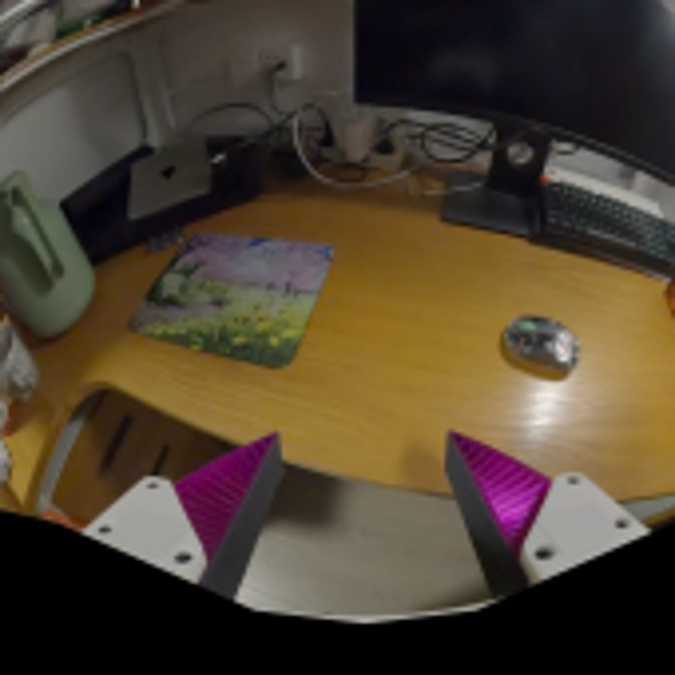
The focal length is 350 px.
farther item, the surface at column 454, row 136 vs the small dark grey computer mouse: The surface at column 454, row 136.
closer to camera (the wooden counter at column 399, row 335 vs the surface at column 506, row 136): The wooden counter at column 399, row 335.
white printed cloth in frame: No.
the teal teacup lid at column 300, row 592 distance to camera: Not in frame.
large dark monitor position in the image: column 518, row 33
straight-line distance the black keyboard at column 565, row 224 to the surface at column 593, row 506: 524 mm.
